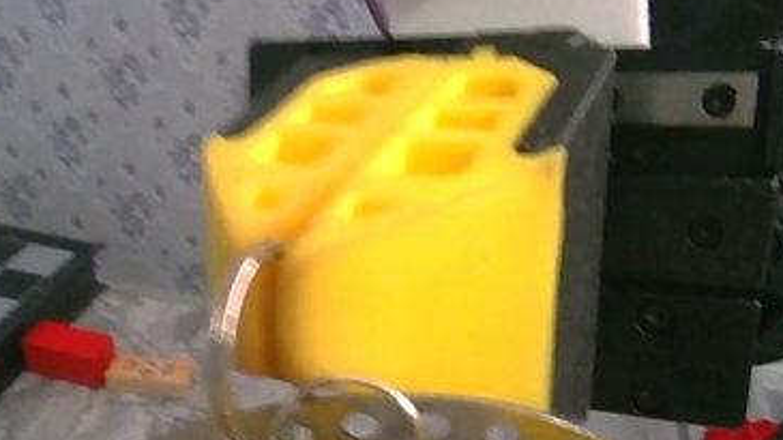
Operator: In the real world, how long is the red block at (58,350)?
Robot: 65 millimeters.
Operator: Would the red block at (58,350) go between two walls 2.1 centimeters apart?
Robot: No.
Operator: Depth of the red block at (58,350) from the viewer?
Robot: 618 millimeters.
